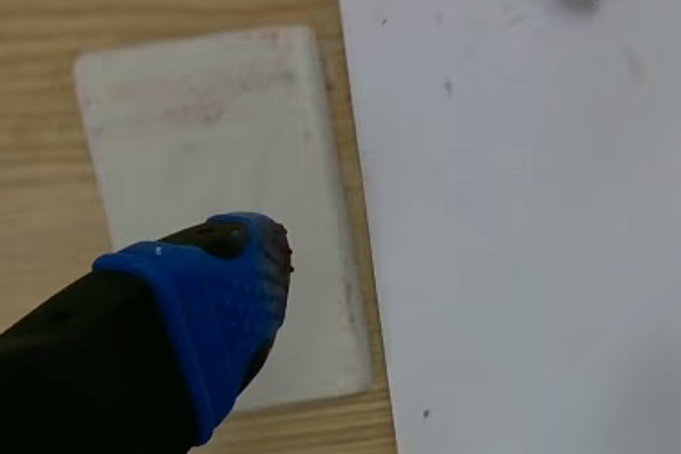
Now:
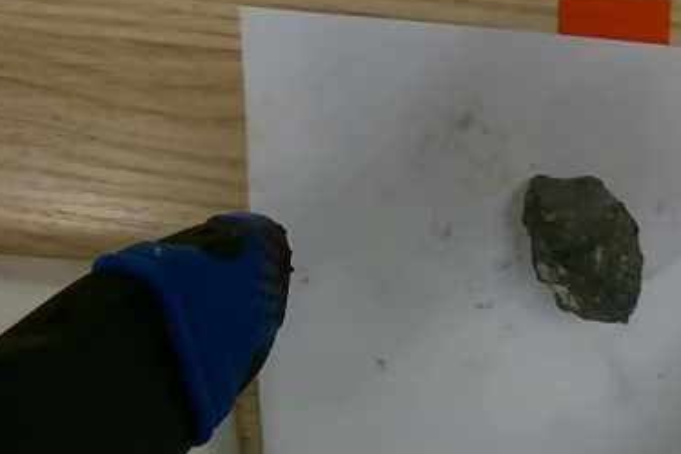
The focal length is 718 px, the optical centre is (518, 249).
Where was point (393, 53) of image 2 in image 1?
out of view
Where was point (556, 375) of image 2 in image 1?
[583, 67]
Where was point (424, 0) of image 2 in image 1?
out of view
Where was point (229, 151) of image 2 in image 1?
out of view
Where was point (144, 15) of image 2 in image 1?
out of view
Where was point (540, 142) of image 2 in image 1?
out of view
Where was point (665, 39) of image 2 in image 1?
out of view
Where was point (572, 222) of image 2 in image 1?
out of view
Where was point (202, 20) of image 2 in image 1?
out of view
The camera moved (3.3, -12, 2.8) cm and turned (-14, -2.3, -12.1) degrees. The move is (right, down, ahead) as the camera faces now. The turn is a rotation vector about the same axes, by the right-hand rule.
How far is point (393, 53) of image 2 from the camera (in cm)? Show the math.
Match in image 1: out of view, so can't triangulate
Estimated depth: about 13.1 cm
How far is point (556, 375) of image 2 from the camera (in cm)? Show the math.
Match in image 1: (583, 67)
Lens distortion: small
Corrected for the turn = (583, 67) rotated by (14, 2.3, 12.1) degrees = (680, -113)
Disparity in y = -113 - 375 = -488 px
Pixels from centre = -113 - 249 = -362 px
Depth = (focal length * move down - pixels from centre * move ahead) / disparity = (718 * (-12) - (-362) * 2.8) / (-488) = (-8616 - (-1013.6)) / (-488) = -7602.4 / (-488) = 15.6 cm
